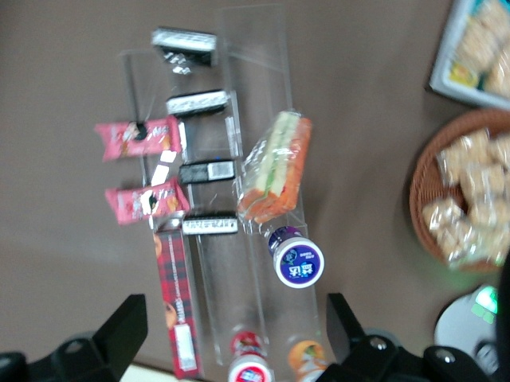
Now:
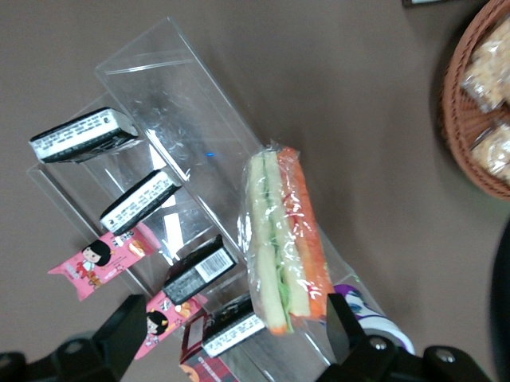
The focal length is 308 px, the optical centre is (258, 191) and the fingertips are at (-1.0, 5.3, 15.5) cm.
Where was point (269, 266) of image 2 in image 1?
[268, 163]
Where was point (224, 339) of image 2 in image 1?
[199, 225]
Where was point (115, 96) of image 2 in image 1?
[222, 31]
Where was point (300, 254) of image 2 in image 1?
[287, 169]
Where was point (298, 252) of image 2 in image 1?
[287, 168]
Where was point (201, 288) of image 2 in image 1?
[202, 181]
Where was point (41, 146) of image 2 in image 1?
[162, 33]
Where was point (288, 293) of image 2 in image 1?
[273, 180]
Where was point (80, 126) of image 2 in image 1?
[192, 35]
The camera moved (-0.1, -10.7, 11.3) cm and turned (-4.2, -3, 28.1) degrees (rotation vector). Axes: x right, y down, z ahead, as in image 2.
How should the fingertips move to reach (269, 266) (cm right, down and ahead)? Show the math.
Match in image 1: (268, 163)
Lens distortion: small
Corrected for the turn = (268, 163) rotated by (4.2, 3, -28.1) degrees = (264, 136)
Parallax in y = 136 - 266 = -130 px
Pixels from centre = 136 - 191 = -55 px
Depth = (focal length * move down - pixels from centre * move ahead) / parallax = (308 * (-10.7) - (-55) * 11.3) / (-130) = (-3295.6 - (-621.5)) / (-130) = -2674.1 / (-130) = 20.6 cm
Right of the camera = (x - centre x) * depth / focal length = (269 - 258) * 20.6 / 308 = 0.7 cm
Down from the camera = (y - centre y) * depth / focal length = (266 - 191) * 20.6 / 308 = 5.0 cm
Offset = (right, down, depth) - fingertips = (0.7, 5.0, 20.6) - (-1.0, 5.3, 15.5) = (1.7, -0.3, 5.1) cm
Between the fingers? no
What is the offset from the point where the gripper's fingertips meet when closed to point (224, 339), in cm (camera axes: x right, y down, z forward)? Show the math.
Match in image 1: (199, 225)
Lens distortion: small
Corrected for the turn = (199, 225) rotated by (4.2, 3, -28.1) degrees = (233, 223)
Parallax in y = 223 - 339 = -116 px
Pixels from centre = 223 - 191 = 32 px
Depth = (focal length * move down - pixels from centre * move ahead) / parallax = (308 * (-10.7) - 32 * 11.3) / (-116) = (-3295.6 - 361.6) / (-116) = -3657.2 / (-116) = 31.5 cm
Right of the camera = (x - centre x) * depth / focal length = (224 - 258) * 31.5 / 308 = -3.5 cm
Down from the camera = (y - centre y) * depth / focal length = (339 - 191) * 31.5 / 308 = 15.1 cm
Offset = (right, down, depth) - fingertips = (-3.5, 15.1, 31.5) - (-1.0, 5.3, 15.5) = (-2.5, 9.8, 16.0) cm
Between the fingers? no
